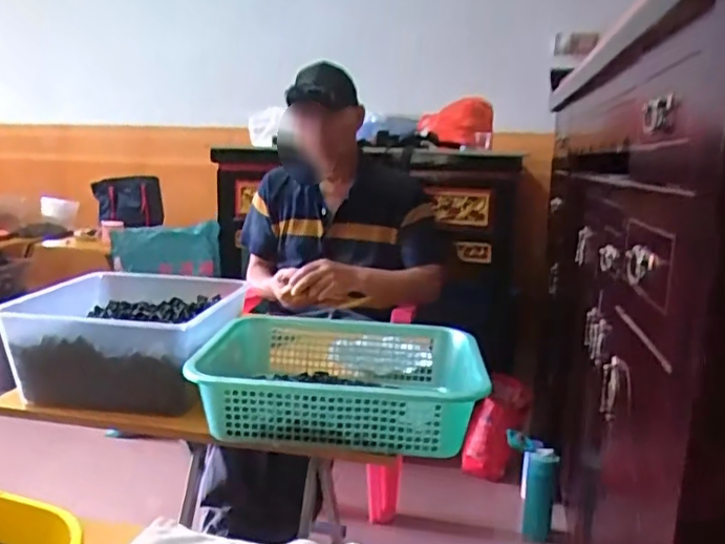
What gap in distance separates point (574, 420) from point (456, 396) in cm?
81.6

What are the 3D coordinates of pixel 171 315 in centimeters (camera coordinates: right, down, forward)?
(-33.3, 7.6, 107.2)

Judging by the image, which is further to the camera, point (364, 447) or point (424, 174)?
point (424, 174)

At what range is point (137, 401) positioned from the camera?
2.921 feet

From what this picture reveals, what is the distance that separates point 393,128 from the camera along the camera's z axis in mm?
2316

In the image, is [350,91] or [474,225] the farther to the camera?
[474,225]

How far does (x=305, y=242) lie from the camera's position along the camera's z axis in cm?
164.4

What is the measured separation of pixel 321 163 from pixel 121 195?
4.073ft

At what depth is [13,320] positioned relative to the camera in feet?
2.743

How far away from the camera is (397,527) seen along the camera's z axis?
1.499 metres

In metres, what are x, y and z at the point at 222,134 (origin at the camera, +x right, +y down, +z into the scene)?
(-0.550, -0.539, 2.425)

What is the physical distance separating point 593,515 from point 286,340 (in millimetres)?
961

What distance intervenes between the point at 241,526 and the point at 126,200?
1833 mm

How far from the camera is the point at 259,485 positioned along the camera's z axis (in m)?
1.132

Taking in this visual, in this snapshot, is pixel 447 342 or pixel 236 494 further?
pixel 236 494

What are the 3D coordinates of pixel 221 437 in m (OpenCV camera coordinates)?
(-0.180, 0.212, 0.789)

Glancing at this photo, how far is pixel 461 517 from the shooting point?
171.2cm

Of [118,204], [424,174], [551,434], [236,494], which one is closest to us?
[236,494]

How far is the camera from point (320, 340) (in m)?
1.018

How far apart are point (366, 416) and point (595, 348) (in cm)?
68.0

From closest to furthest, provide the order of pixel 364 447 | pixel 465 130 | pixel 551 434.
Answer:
pixel 364 447, pixel 551 434, pixel 465 130

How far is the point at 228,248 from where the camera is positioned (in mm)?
2213

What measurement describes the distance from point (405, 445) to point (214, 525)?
0.434 meters
